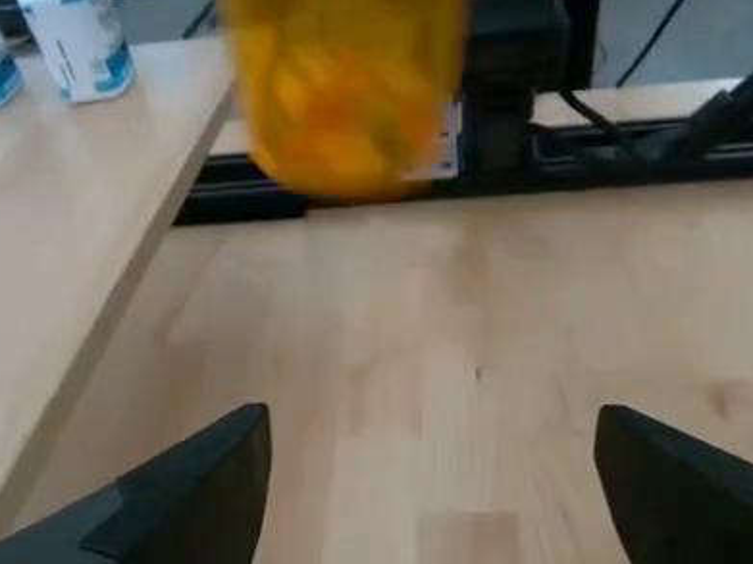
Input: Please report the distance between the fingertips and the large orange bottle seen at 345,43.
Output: Around 0.066 meters.
